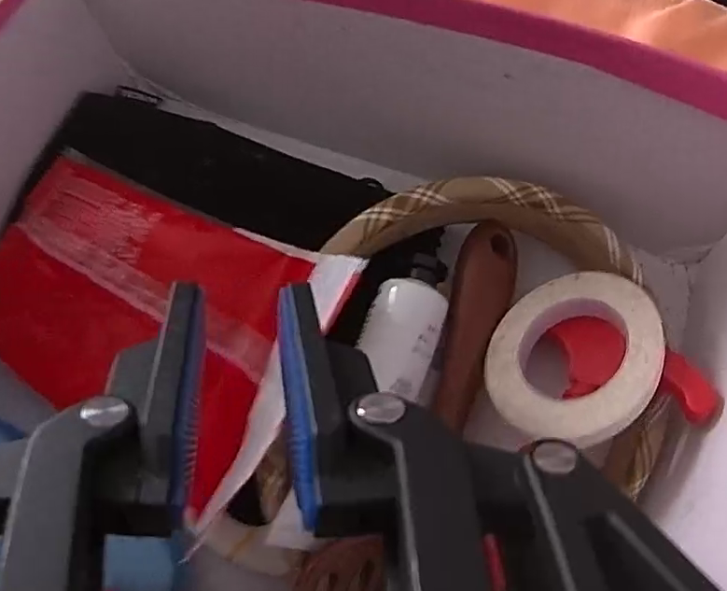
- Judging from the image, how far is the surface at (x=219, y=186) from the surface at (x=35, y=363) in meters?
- Straight line: 0.103m.
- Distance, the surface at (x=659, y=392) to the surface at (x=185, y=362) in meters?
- Close to 0.158m.
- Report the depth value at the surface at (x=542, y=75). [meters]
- The camera is 0.156m from the surface at (x=542, y=75).
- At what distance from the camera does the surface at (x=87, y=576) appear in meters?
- Roughly 0.051m.
